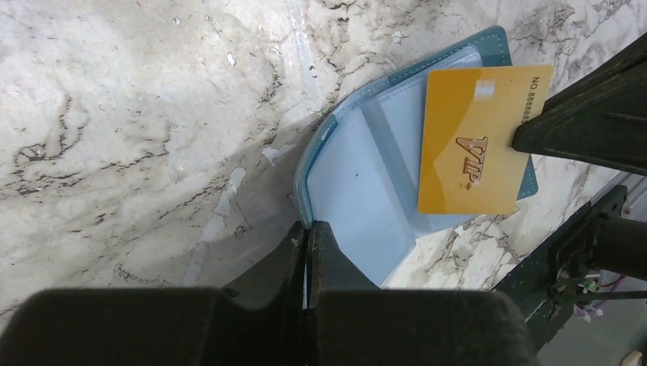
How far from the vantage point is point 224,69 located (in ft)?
0.464

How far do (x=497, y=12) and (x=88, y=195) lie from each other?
272 millimetres

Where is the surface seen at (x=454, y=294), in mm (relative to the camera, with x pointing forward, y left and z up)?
(33, -13, -11)

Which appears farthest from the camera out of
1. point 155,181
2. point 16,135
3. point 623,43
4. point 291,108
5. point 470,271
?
point 623,43

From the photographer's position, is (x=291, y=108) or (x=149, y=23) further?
(x=291, y=108)

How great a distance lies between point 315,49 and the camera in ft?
0.539

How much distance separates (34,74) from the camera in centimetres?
10.9

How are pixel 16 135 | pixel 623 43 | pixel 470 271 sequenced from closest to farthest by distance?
pixel 16 135 < pixel 470 271 < pixel 623 43

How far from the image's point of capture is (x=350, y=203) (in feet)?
0.549

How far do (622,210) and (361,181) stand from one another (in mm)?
456

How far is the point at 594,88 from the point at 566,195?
0.252 meters

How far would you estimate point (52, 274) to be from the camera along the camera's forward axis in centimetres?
11.8

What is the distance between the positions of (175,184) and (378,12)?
0.445ft

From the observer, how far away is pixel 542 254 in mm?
340

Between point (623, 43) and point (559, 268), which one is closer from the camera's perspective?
point (559, 268)

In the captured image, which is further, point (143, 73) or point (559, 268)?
point (559, 268)

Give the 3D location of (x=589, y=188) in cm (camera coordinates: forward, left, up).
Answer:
(38.4, -30.5, -0.6)

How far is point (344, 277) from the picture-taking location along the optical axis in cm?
8.4

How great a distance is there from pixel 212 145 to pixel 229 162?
10 mm

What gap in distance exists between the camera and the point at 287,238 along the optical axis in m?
0.120

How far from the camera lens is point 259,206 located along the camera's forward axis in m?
0.159

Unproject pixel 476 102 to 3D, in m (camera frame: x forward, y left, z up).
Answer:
(0.164, -0.074, 0.039)

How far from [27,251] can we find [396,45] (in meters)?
0.190
